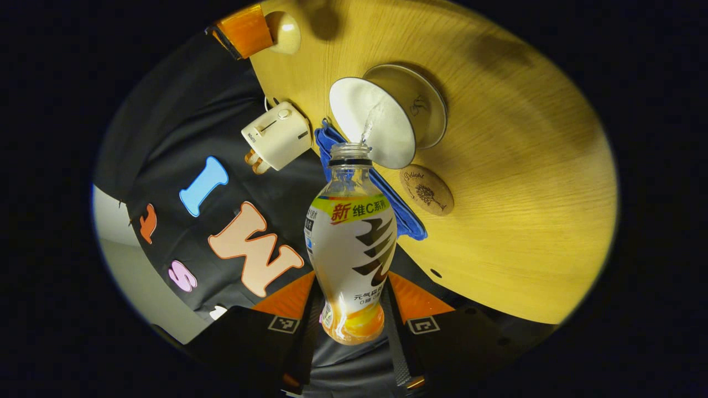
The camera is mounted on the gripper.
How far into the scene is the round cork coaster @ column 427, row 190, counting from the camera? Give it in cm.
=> 21.4 cm.
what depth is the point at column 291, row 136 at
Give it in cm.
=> 41.2 cm.
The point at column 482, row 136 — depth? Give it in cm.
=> 9.7 cm.
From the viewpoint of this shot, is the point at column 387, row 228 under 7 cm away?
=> No.
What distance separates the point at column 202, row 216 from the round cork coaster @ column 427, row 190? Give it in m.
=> 0.889 m.
